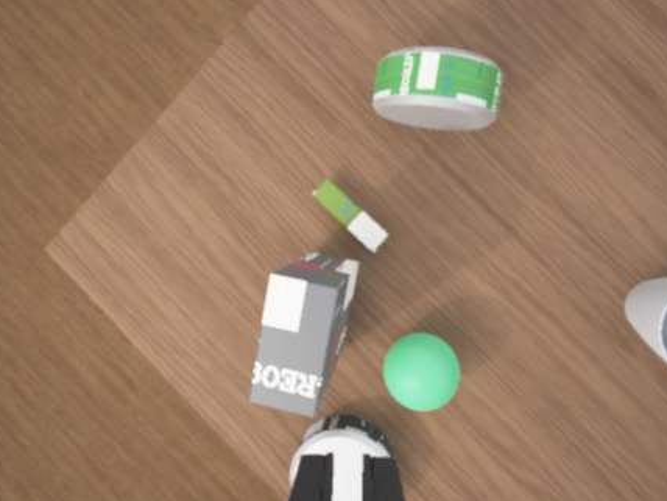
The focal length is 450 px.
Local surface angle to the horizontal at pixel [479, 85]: 35 degrees
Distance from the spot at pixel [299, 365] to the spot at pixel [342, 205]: 0.143 m
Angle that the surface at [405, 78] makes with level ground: 30 degrees
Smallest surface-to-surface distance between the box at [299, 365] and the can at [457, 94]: 0.113 m
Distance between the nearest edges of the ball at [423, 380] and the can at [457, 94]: 0.156 m
